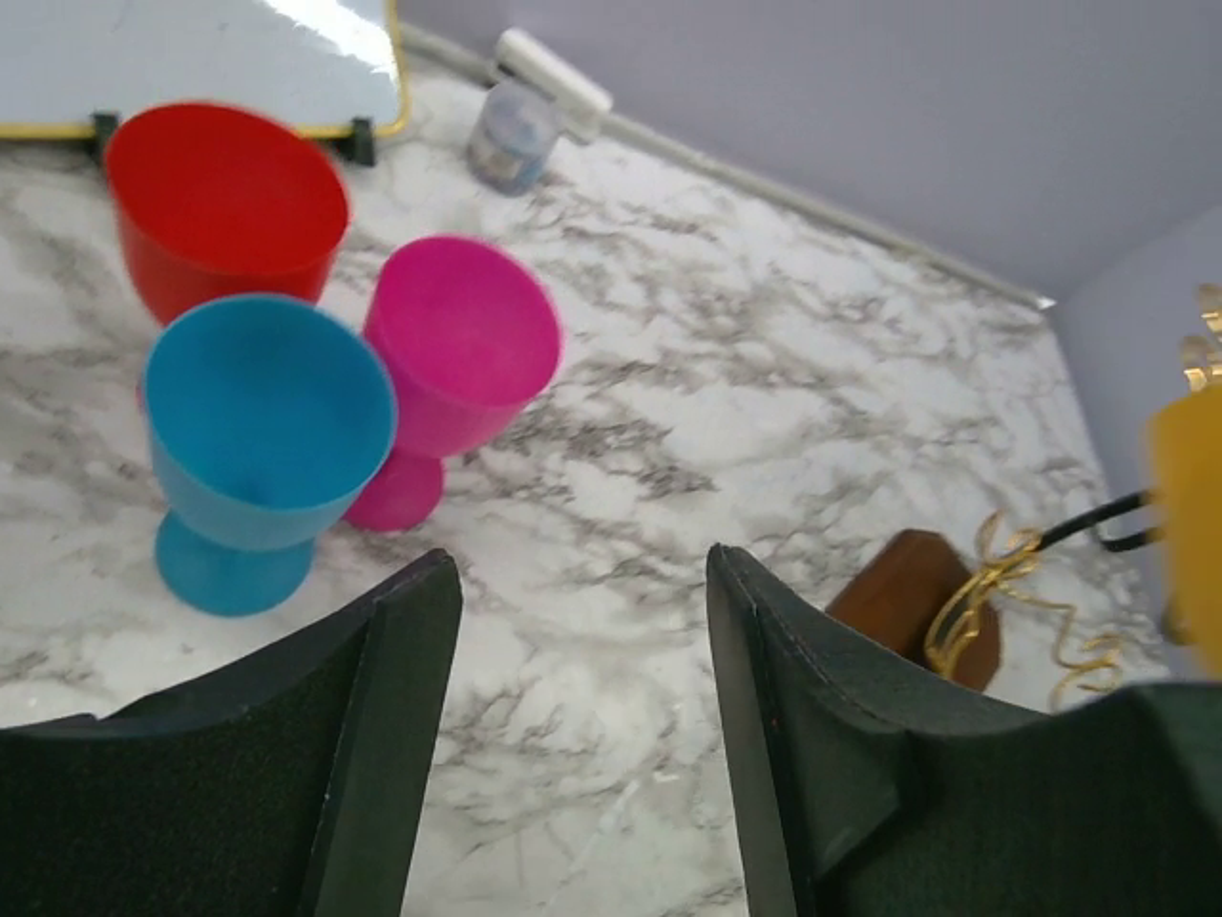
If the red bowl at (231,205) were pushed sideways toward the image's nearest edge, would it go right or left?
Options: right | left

left

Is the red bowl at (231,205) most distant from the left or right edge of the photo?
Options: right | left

right

